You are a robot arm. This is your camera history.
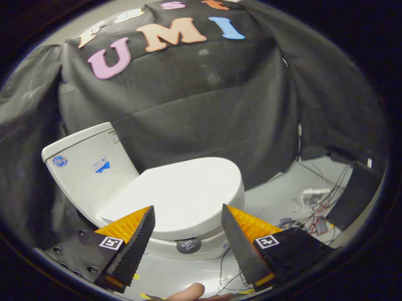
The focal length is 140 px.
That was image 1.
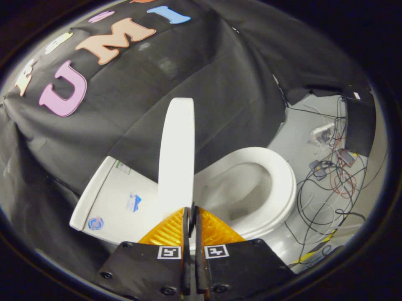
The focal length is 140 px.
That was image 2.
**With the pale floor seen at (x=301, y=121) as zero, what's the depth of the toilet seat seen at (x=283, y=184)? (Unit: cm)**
-56

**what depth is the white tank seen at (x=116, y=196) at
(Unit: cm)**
34

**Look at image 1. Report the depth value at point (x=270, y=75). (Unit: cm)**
70

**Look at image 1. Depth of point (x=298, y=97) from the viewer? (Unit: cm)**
76

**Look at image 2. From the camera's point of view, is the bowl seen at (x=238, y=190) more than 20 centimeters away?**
yep

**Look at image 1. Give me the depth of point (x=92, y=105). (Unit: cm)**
59

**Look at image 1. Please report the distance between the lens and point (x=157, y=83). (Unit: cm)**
64

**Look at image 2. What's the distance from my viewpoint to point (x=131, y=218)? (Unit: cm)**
33

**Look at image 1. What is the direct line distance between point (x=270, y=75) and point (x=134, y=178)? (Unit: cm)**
106

